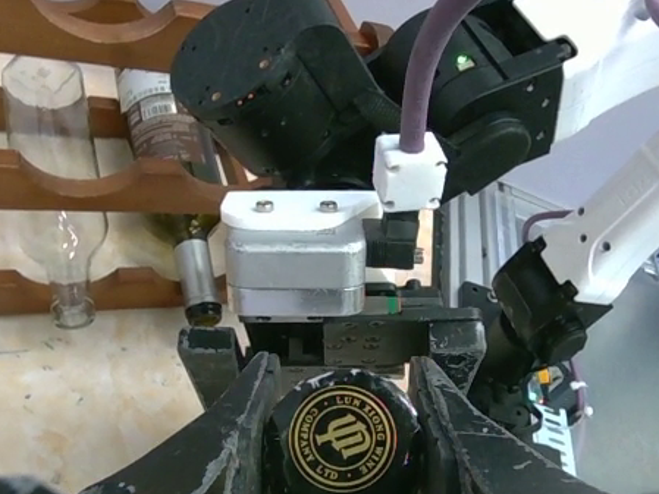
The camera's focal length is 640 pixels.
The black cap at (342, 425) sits 4.0 cm from the gripper's fingertips.
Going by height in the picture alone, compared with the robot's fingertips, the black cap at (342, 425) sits lower.
